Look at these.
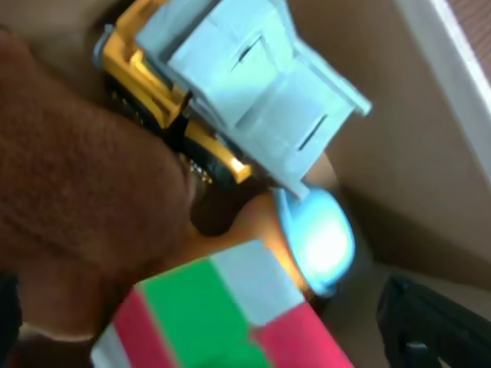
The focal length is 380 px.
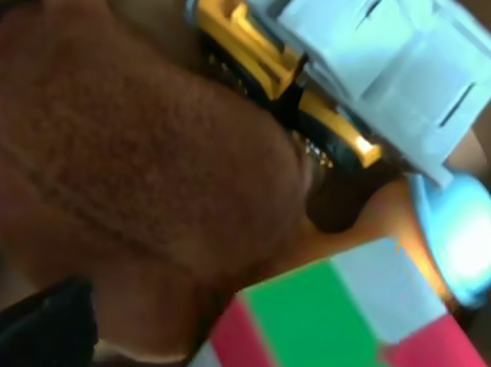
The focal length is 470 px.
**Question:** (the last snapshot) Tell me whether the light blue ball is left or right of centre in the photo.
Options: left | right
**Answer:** right

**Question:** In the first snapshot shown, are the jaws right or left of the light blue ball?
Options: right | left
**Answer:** left

